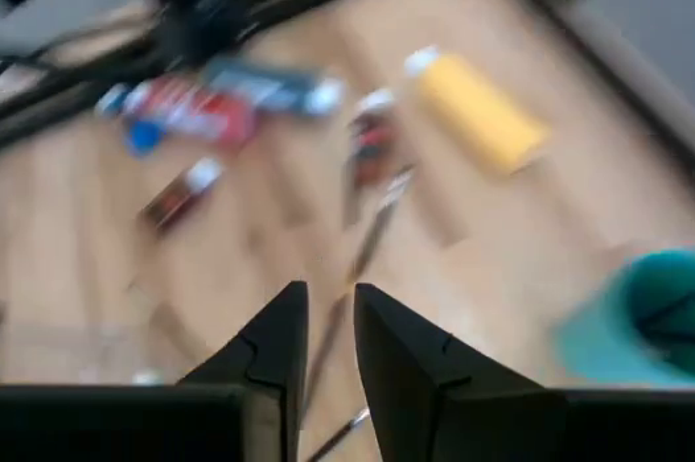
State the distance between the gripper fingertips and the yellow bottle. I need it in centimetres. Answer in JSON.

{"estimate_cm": 37.1}

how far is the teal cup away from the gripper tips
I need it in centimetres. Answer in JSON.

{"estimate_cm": 29.7}

